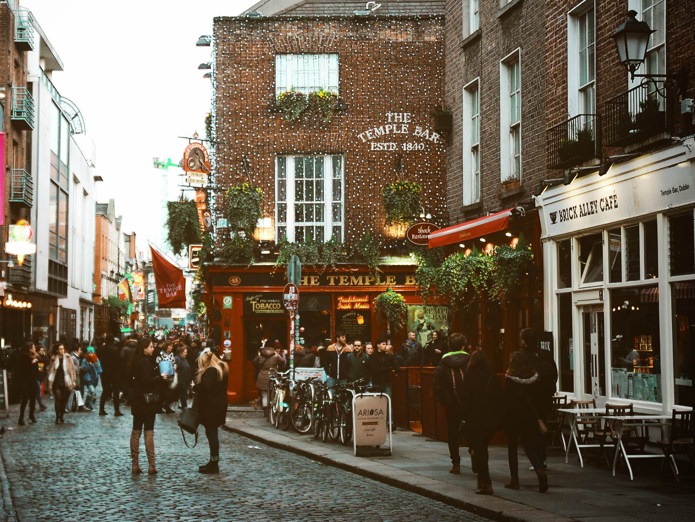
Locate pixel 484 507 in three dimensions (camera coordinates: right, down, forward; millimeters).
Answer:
(1402, 2525, 9514)

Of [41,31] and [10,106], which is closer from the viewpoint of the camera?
[10,106]

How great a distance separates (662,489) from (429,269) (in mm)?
9118

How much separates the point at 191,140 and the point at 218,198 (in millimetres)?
1918

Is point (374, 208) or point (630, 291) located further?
point (374, 208)

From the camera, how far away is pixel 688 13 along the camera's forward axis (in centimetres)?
1222

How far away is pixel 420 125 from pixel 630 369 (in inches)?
563

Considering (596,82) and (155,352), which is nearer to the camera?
(596,82)

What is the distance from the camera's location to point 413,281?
2683 centimetres

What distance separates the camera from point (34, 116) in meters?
40.9

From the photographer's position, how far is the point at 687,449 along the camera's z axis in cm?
1132

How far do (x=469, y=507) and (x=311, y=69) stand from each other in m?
19.0

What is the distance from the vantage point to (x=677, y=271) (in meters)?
12.6

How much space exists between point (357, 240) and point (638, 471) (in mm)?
15210

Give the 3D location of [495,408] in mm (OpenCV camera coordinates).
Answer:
(1743, 1744, 10947)

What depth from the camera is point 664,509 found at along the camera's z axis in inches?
371

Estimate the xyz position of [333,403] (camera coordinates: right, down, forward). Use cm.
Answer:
(-26, 257, 1665)

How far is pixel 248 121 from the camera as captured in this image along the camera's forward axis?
87.8 ft

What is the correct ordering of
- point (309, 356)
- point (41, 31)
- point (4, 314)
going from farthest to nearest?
1. point (41, 31)
2. point (4, 314)
3. point (309, 356)

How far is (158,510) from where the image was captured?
970cm

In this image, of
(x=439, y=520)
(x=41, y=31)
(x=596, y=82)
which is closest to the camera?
(x=439, y=520)

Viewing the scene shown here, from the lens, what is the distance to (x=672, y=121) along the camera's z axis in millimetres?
12393

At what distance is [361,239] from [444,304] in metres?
6.33
